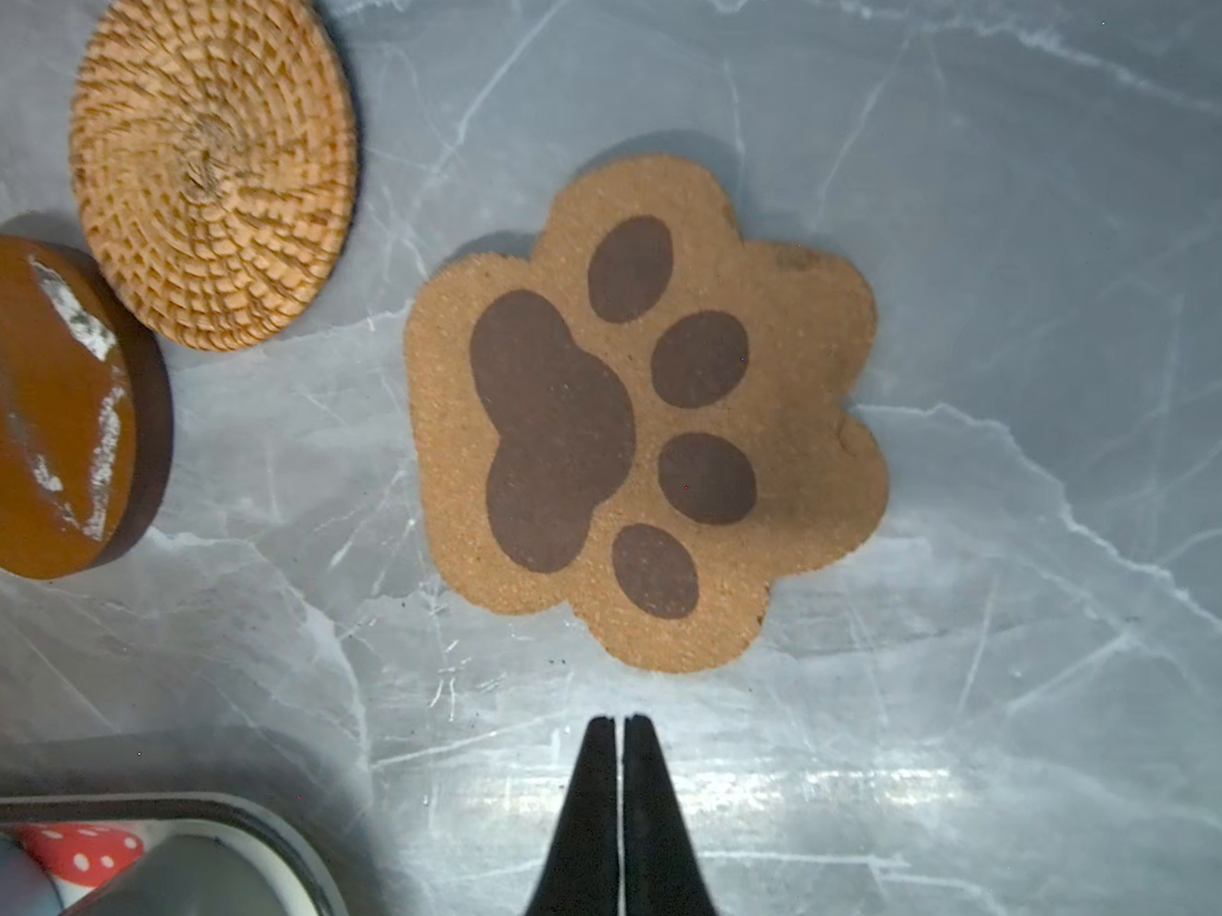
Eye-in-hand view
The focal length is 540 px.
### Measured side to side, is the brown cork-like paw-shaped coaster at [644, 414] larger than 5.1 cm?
yes

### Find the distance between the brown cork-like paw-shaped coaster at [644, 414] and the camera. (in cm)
Looks like 13.5 cm.

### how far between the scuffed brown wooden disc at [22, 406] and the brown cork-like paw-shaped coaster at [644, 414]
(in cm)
I get 21.4 cm.

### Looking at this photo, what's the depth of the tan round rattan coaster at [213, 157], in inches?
Around 6.3 in.

